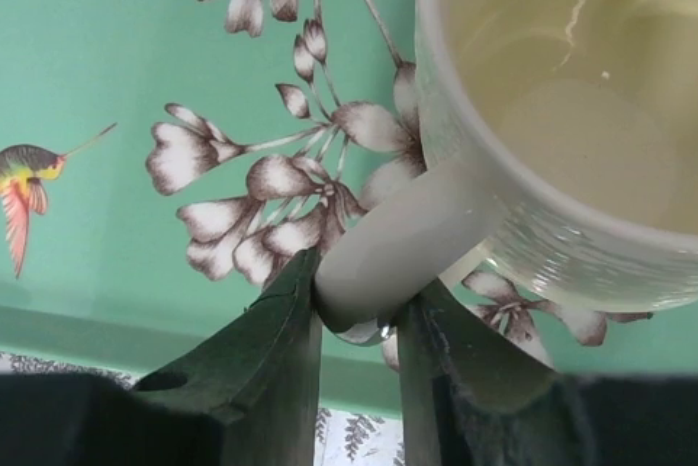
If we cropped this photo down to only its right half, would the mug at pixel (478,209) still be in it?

Yes.

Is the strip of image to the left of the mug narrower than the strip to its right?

No.

